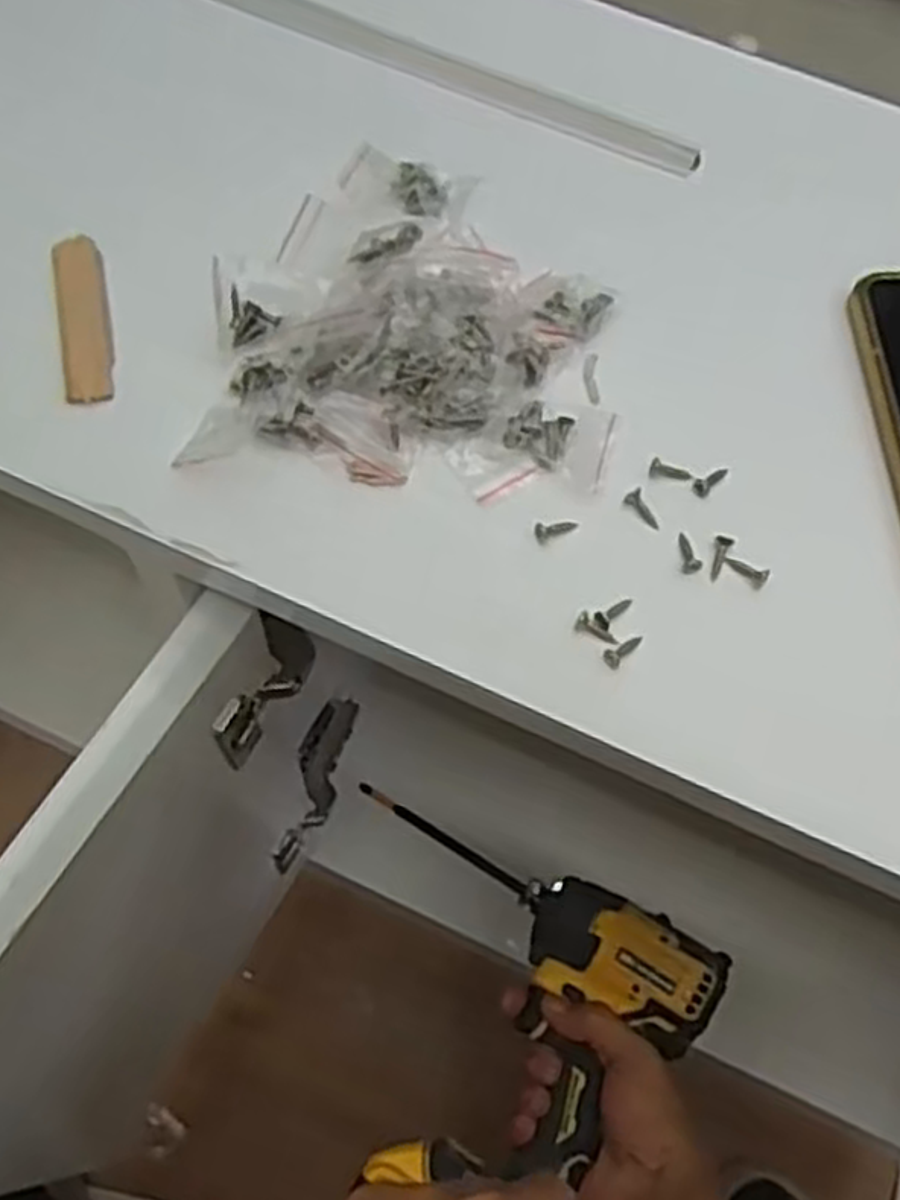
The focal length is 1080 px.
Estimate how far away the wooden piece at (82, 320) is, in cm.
40.1
